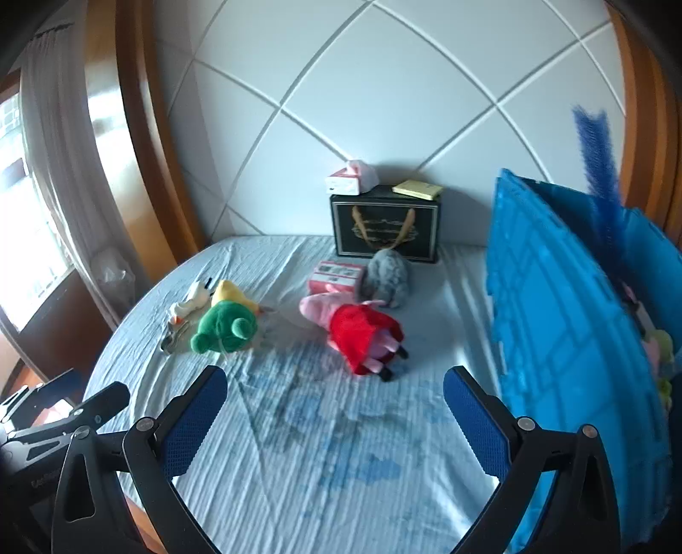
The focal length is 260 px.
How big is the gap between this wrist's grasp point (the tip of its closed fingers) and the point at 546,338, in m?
0.23

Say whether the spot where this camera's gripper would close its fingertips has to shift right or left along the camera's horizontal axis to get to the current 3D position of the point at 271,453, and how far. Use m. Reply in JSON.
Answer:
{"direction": "left", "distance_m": 0.104}

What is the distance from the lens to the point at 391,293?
0.56 metres

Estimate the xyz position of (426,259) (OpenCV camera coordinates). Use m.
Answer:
(0.238, -0.082, 0.673)

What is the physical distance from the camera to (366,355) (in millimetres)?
418

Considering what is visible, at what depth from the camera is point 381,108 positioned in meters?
0.56

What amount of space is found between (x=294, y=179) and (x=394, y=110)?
37.0 cm

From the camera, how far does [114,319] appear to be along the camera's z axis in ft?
3.85

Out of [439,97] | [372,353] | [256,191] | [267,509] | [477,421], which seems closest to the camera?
[477,421]

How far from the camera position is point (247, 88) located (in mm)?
585

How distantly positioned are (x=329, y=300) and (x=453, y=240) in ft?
1.58

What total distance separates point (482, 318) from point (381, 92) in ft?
1.99

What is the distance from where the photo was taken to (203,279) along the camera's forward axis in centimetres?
75.2

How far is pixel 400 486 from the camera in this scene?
28.9cm

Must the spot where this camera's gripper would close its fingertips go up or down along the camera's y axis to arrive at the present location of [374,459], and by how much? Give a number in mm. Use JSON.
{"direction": "down", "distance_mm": 213}

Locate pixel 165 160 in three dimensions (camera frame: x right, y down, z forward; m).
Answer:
(-0.603, -0.455, 0.699)

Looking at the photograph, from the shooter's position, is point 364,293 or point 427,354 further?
point 364,293

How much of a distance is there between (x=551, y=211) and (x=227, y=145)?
0.89m

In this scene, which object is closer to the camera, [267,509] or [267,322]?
[267,509]

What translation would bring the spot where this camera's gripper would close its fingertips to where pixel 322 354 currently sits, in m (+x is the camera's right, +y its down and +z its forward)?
(-0.029, 0.087, 0.366)

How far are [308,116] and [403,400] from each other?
72.8 cm

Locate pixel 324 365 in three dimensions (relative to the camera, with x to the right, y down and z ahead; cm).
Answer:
(-2.4, 14.0, 47.4)

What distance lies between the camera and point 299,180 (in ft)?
2.50

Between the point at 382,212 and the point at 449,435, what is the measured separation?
19.95 inches

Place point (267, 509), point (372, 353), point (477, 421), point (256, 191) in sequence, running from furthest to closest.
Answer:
point (256, 191), point (372, 353), point (267, 509), point (477, 421)

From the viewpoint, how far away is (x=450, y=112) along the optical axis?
51.3 cm

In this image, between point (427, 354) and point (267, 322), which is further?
point (267, 322)
